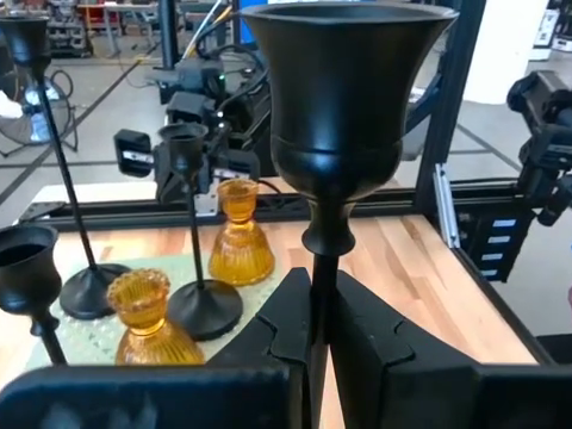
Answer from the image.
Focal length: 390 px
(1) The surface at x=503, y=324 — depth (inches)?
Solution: 20.3 inches
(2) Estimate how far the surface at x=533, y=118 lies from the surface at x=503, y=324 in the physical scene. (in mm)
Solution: 480 millimetres
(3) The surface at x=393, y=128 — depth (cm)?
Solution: 7.8 centimetres
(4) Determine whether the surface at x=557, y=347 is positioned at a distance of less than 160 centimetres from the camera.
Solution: Yep
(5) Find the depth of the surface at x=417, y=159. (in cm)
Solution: 79.7 centimetres
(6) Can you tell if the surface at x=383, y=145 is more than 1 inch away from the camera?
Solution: Yep
